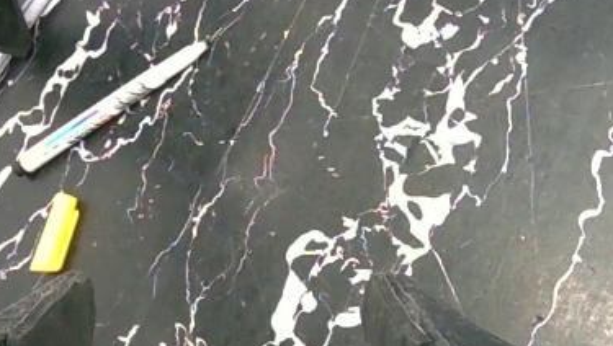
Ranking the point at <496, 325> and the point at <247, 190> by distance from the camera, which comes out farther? point at <247, 190>
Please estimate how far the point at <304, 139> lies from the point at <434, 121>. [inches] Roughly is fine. 2
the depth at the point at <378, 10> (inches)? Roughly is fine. 13
